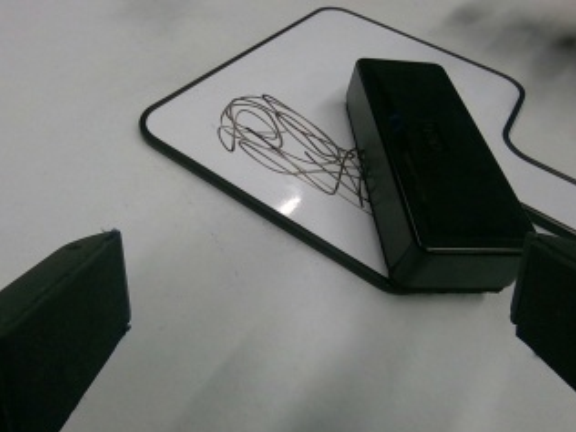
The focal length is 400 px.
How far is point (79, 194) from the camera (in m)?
0.172
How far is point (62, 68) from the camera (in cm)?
22.8
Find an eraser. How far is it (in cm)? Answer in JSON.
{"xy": [431, 172], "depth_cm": 15.6}
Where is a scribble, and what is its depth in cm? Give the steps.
Location: (290, 141)
Endpoints: (222, 111), (360, 174)
Size in the image = √((360 − 222)² + (174 − 111)²) = 152 px
Physical size ≈ 8.1 cm
Depth = focal length × physical size ÷ size in the image = 400 × 8.1 ÷ 152 = 21.3 cm
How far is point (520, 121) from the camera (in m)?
0.246
